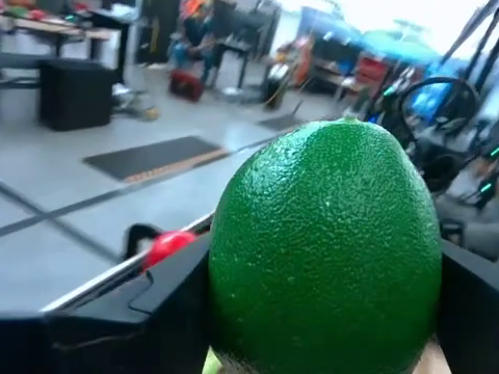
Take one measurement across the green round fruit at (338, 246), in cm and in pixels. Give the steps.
Actual span ≈ 5.6 cm
Endpoints: (210, 246), (441, 246)
Apparent span = 441 − 210 = 231 px
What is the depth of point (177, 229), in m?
2.225
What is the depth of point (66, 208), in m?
2.066
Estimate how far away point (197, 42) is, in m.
5.242
